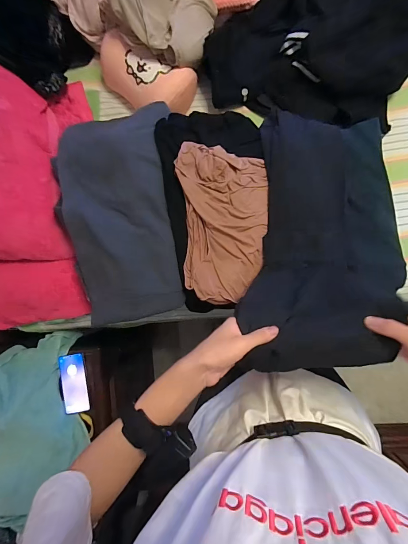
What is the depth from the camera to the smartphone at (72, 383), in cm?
80.4
